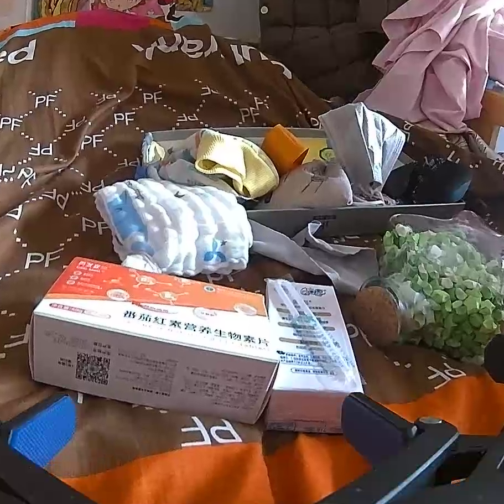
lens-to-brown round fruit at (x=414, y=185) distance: not in frame
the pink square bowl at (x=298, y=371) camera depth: can't see any pink square bowl
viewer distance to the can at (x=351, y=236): can not visible
